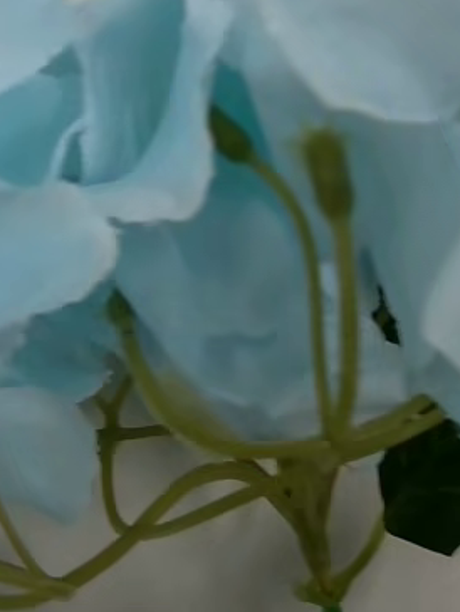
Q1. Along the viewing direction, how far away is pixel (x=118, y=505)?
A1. 12.3 cm.

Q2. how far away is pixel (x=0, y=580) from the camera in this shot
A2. 12.2 cm.

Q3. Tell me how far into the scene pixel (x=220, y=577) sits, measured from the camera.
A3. 12.9 cm.

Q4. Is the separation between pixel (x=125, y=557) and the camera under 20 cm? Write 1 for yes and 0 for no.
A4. 1

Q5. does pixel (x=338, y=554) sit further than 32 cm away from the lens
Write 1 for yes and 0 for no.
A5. 0

